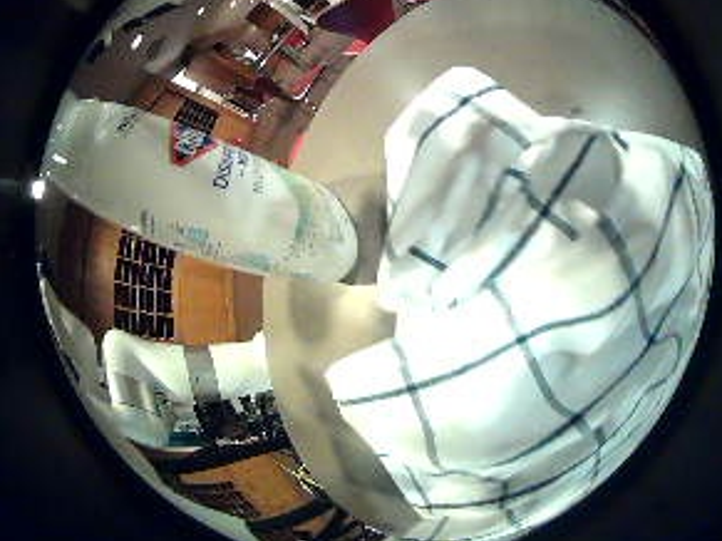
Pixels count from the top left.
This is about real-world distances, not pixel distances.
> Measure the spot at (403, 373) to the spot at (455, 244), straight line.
6.7 centimeters
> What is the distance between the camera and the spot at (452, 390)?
7.3 centimeters
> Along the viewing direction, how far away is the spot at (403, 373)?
8.8 centimeters
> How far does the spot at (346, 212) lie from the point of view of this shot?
13.6 centimeters
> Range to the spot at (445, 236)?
6.0 centimeters
